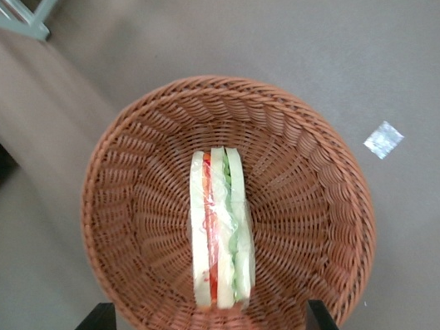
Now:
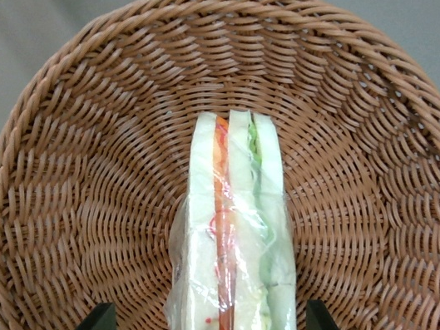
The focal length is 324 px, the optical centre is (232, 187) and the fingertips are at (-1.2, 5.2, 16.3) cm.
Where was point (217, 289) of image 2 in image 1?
[208, 257]
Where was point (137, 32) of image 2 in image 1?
[148, 113]
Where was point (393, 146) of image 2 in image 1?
[316, 155]
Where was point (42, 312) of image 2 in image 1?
[124, 282]
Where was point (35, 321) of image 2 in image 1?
[121, 287]
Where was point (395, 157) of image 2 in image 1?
[319, 162]
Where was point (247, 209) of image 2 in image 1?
[222, 213]
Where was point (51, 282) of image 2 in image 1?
[125, 264]
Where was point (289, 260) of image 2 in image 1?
[246, 238]
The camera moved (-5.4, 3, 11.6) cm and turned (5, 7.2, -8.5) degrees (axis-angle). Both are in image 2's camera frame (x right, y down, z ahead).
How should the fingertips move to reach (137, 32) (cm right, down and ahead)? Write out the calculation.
Match in image 1: (148, 113)
Lens distortion: small
Corrected for the turn = (148, 113) rotated by (-5, -7.2, 8.5) degrees = (115, 125)
Shift in y = 125 - 32 = 93 px
Pixels from centre = 125 - 187 = -62 px
Depth = (focal length * move down - pixels from centre * move ahead) / shift = (324 * 3 - (-62) * 11.6) / 93 = (972 - (-719.2)) / 93 = 1691.2 / 93 = 18.2 cm
Right of the camera = (x - centre x) * depth / focal length = (137 - 232) * 18.2 / 324 = -5.3 cm
Down from the camera = (y - centre y) * depth / focal length = (32 - 187) * 18.2 / 324 = -8.7 cm
Offset = (right, down, depth) - fingertips = (-5.3, -8.7, 18.2) - (-1.2, 5.2, 16.3) = (-4.1, -13.9, 1.9) cm
Would closing now pinch that exact spot? no
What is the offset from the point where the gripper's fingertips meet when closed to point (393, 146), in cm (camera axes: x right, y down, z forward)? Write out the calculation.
Match in image 1: (316, 155)
Lens distortion: small
Corrected for the turn = (316, 155) rotated by (-5, -7.2, 8.5) degrees = (275, 193)
Shift in x = 275 - 393 = -118 px
Pixels from centre = 275 - 232 = 43 px
Depth = (focal length * move right - pixels from centre * move ahead) / shift = (324 * (-5.4) - 43 * 11.6) / (-118) = (-1749.6 - 498.8) / (-118) = -2248.4 / (-118) = 19.1 cm
Right of the camera = (x - centre x) * depth / focal length = (393 - 232) * 19.1 / 324 = 9.5 cm
Down from the camera = (y - centre y) * depth / focal length = (146 - 187) * 19.1 / 324 = -2.4 cm
Offset = (right, down, depth) - fingertips = (9.5, -2.4, 19.1) - (-1.2, 5.2, 16.3) = (10.7, -7.6, 2.8) cm
Would closing now pinch that exact spot? no
